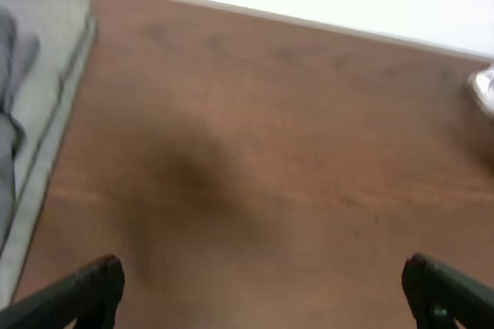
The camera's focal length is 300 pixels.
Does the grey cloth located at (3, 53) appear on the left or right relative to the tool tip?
Left.

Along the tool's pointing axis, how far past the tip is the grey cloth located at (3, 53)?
0.235m.

